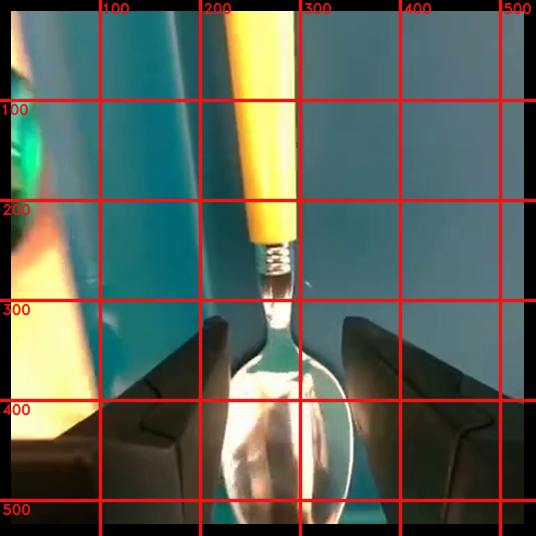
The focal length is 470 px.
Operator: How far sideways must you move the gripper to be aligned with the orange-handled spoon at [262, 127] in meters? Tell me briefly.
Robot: My estimate is 0.008 m left.
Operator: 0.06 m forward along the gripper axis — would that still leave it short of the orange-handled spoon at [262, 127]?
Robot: no
